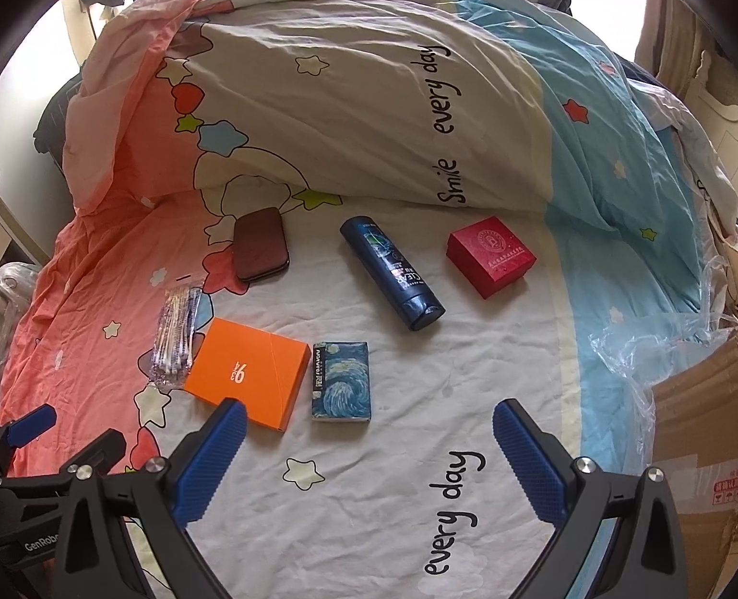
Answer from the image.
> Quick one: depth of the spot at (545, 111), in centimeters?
About 22.4 centimeters.
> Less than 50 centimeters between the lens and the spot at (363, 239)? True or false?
True.
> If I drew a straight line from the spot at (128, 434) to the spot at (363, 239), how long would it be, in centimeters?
About 32.7 centimeters.
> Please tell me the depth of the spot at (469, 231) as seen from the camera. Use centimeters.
About 28.4 centimeters.
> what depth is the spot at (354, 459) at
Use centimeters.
About 20.7 centimeters.
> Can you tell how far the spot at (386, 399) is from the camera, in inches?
About 9.2 inches.
